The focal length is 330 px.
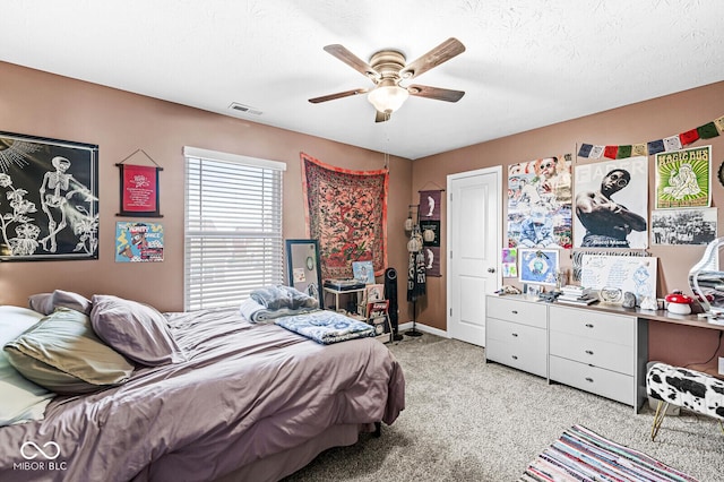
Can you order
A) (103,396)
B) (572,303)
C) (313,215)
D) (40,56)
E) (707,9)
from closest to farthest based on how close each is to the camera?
(103,396), (707,9), (40,56), (572,303), (313,215)

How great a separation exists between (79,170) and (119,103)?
2.07ft

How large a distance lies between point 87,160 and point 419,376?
11.1 ft

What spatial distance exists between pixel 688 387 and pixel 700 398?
7cm

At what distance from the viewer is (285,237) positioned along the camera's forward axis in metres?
3.70

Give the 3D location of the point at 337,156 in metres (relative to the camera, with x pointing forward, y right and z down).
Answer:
(4.17, -0.31, -1.06)

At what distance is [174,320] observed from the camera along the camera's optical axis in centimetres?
262

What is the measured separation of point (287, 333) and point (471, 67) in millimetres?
2271

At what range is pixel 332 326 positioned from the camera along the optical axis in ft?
7.70

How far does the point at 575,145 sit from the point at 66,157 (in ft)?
14.5

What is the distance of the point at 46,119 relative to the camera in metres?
2.45

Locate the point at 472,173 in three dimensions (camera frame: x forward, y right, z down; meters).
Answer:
(4.20, 1.39, -0.85)

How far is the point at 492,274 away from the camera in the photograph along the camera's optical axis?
405 centimetres

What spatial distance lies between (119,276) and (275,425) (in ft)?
6.48

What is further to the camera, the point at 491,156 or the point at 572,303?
the point at 491,156

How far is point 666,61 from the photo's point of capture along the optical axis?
7.34 feet

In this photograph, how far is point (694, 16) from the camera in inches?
70.2

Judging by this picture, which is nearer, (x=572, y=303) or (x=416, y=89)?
(x=416, y=89)

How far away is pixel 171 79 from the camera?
2.55 metres

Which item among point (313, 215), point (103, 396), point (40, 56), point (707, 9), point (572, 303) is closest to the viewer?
point (103, 396)

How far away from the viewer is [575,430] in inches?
90.7

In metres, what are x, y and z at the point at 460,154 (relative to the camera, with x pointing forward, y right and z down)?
(4.38, 1.30, -1.14)
